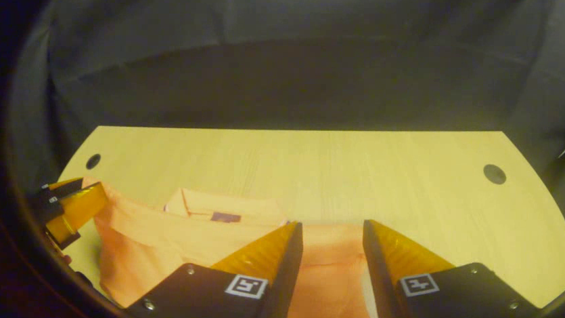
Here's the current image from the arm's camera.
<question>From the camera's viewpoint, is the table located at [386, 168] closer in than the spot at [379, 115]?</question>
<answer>yes</answer>
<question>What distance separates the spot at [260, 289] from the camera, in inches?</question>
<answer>I'd say 2.8 inches.</answer>
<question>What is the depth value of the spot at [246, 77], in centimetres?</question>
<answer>36.1 centimetres from the camera.</answer>
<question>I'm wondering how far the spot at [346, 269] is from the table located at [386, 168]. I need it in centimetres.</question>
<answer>Around 19.0 centimetres.</answer>
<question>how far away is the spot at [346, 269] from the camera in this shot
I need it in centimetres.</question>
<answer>Roughly 19.9 centimetres from the viewpoint.</answer>
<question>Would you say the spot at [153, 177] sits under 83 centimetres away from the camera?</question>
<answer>yes</answer>
